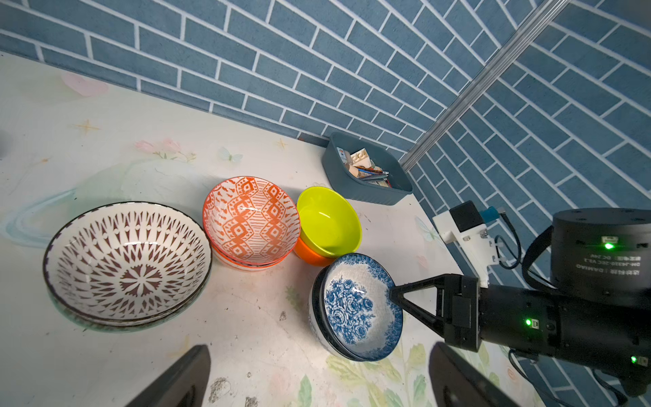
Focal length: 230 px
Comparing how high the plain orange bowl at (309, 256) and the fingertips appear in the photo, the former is higher.
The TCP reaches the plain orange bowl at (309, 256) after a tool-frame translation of 1.2 centimeters to the left, 11.0 centimeters down and 21.1 centimeters forward.
